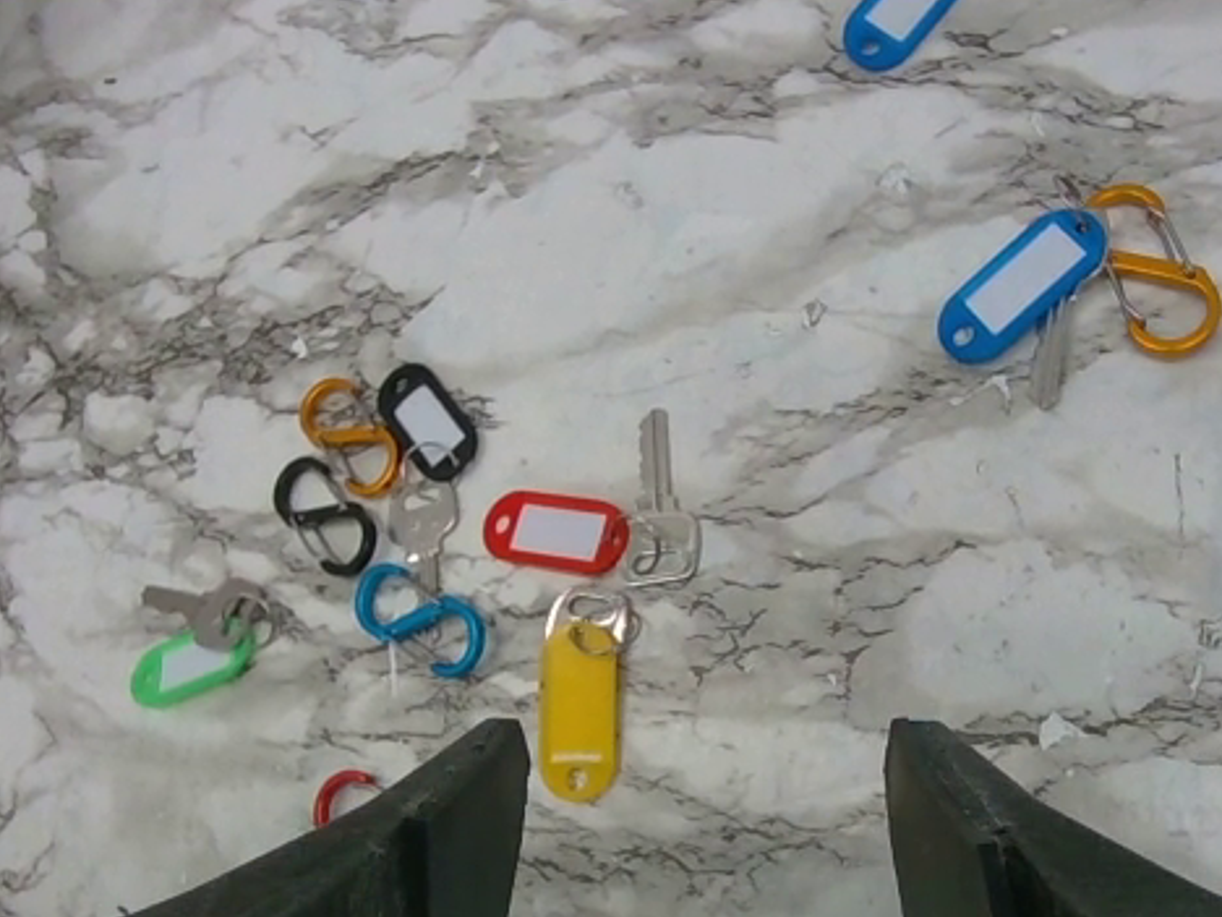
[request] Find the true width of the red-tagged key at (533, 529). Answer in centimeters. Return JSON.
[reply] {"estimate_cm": 2.2}
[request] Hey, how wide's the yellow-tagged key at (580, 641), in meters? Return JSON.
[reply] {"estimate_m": 0.021}
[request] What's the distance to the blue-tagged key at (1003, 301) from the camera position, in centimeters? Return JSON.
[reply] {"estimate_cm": 26.6}
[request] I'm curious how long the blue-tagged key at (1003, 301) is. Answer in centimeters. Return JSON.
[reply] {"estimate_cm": 4.9}
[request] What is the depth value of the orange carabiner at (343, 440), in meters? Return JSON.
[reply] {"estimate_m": 0.330}
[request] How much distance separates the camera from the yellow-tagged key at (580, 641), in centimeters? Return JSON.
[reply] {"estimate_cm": 28.3}
